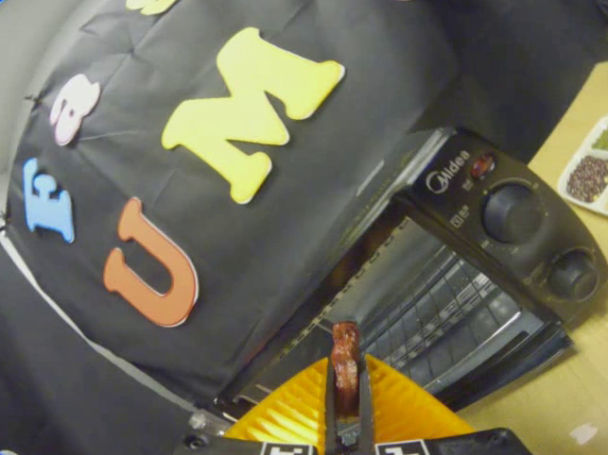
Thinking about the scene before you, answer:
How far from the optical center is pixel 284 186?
1.874ft

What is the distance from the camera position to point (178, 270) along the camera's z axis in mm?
659

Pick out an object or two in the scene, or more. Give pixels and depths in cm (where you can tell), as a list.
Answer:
- orange ridged plate [398,408]: 8.5 cm
- toaster oven [481,270]

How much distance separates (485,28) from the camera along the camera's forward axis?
0.404 m

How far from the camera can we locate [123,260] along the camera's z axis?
2.276ft

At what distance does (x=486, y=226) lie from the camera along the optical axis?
0.139 metres

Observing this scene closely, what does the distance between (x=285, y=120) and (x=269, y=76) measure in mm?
119

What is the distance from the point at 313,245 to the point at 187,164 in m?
0.340

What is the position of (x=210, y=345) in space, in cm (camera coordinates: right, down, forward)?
(-24.0, 32.4, 67.1)

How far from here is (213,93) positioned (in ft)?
1.891

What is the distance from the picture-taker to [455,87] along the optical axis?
17.92 inches

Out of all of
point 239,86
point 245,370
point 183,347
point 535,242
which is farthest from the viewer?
point 183,347

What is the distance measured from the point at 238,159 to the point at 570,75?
766 millimetres

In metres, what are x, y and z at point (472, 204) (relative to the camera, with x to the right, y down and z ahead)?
(0.085, -0.014, 0.138)

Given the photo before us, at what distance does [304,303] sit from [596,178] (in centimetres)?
32.6

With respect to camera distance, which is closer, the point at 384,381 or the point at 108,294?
the point at 384,381

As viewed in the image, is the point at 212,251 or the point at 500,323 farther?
the point at 212,251

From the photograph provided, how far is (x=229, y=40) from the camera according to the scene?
54.4 cm
